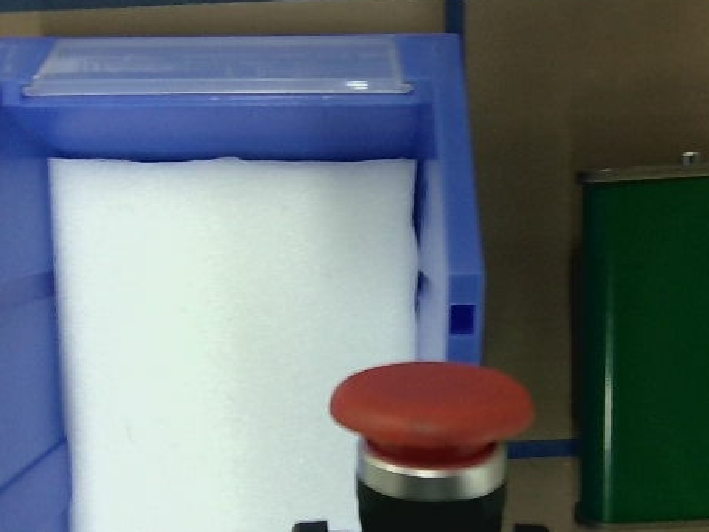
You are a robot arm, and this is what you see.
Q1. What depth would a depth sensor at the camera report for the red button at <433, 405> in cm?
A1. 13.3

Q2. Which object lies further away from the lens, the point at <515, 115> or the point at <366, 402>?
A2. point at <515, 115>

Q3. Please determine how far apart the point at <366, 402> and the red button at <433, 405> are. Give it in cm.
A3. 1.3

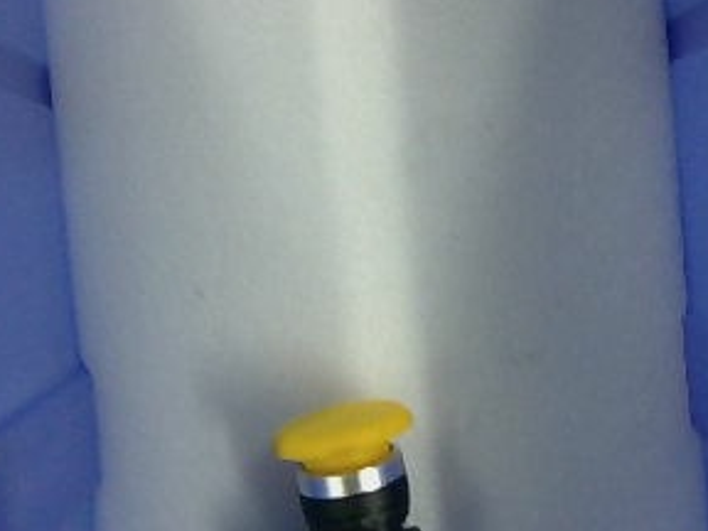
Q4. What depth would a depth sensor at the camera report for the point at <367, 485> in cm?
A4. 29.7

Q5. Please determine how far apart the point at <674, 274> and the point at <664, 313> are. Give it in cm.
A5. 1.2

